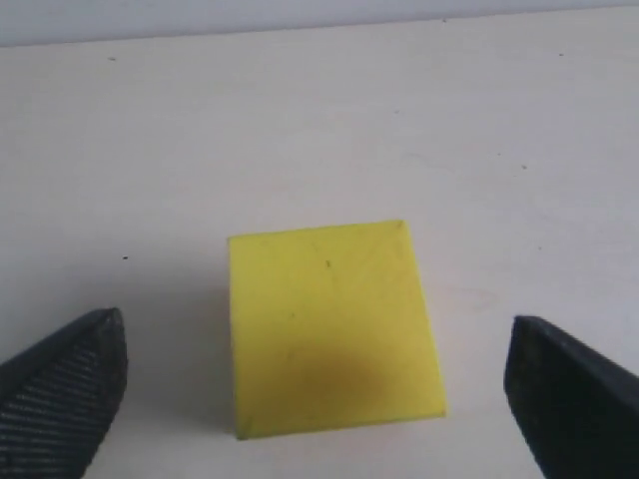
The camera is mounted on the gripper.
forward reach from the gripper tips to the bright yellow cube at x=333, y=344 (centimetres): 2
